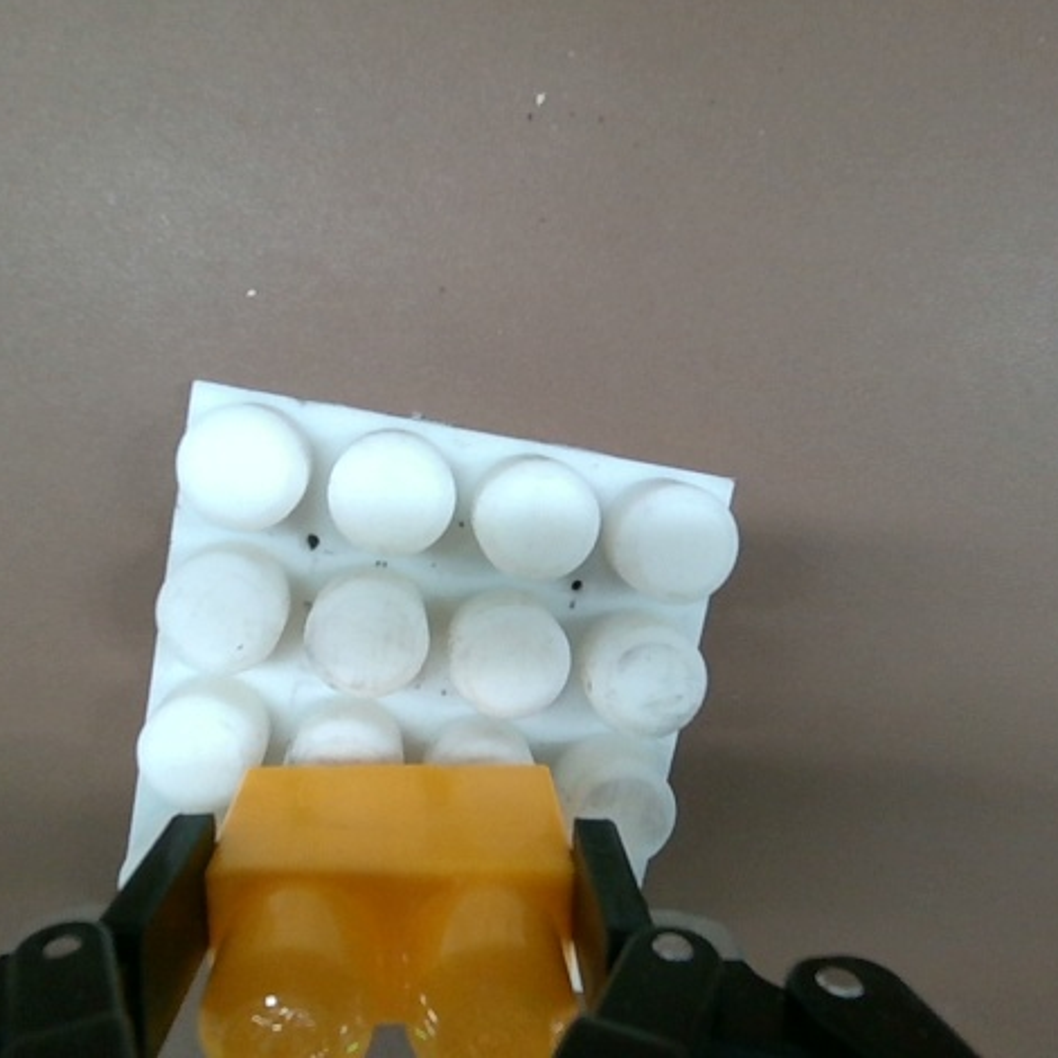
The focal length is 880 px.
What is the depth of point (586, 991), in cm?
13.1
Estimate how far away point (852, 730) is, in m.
0.225
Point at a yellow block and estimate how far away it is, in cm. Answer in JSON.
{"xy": [383, 894], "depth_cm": 14.2}
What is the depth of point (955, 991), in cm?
23.9
